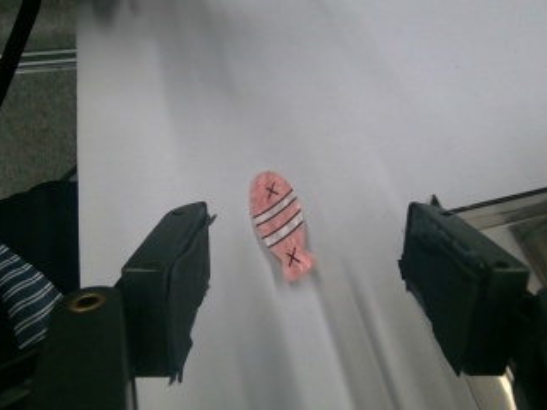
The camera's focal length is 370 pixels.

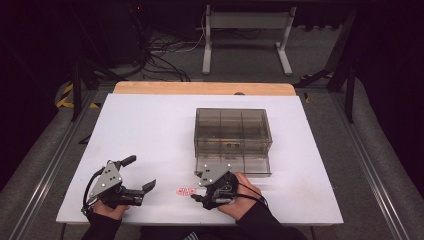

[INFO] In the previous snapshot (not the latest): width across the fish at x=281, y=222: 0.9 inches
